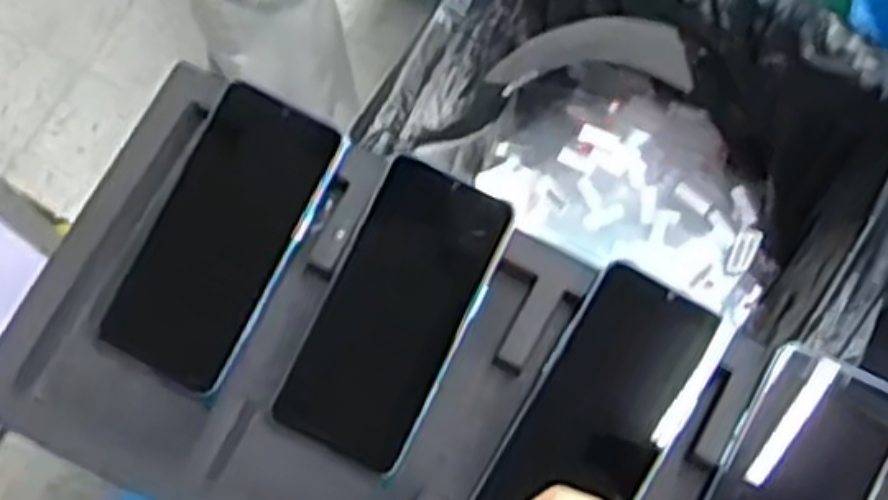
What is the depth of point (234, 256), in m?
0.569
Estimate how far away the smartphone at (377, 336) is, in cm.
57.0
